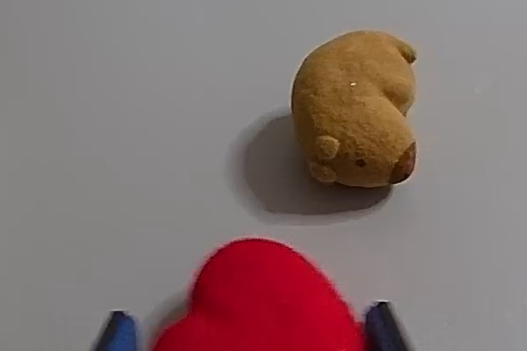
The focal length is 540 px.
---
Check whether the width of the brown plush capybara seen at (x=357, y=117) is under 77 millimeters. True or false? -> True
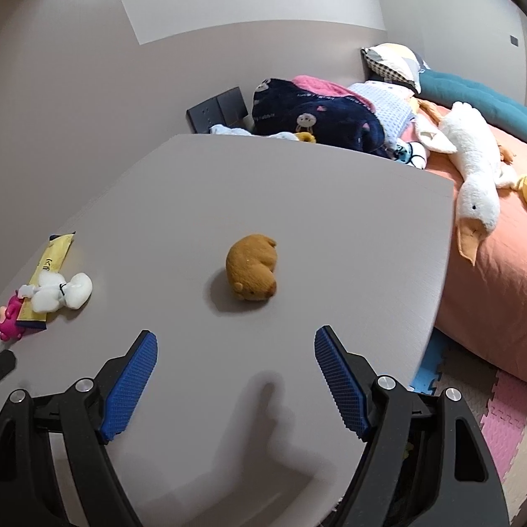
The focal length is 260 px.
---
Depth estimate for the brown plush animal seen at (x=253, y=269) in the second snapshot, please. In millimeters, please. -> 166 millimeters
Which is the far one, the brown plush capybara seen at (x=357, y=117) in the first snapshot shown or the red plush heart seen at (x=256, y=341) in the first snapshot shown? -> The brown plush capybara
